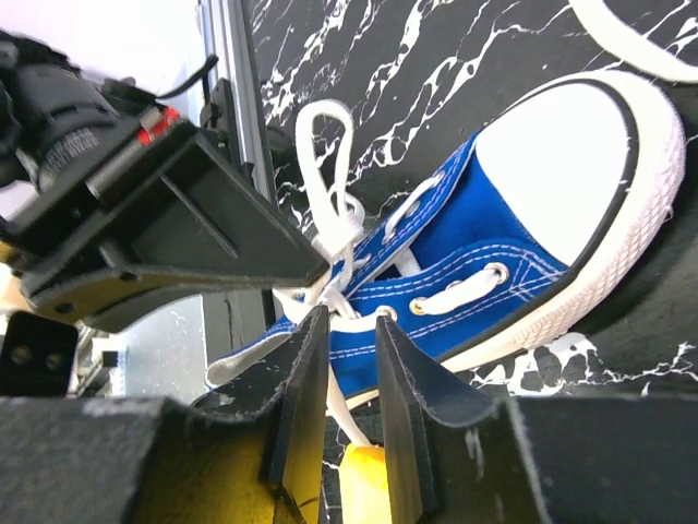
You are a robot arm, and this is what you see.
The range from the camera to pixel column 368, row 98 is 29.7 cm.
Depth-wise, of pixel column 94, row 183 and pixel column 576, row 195, the nearer is pixel column 576, row 195.
Compared with pixel column 510, row 492, pixel column 673, row 83 is farther from the lens by 11.7 cm.
From the lens, pixel column 133, row 264 is about 17.6 cm away.
Seen from the camera, pixel column 181, row 161 lies at a depth of 18.1 cm.
Straight-line distance, pixel column 576, row 195 to pixel column 368, row 98: 19.0 cm.
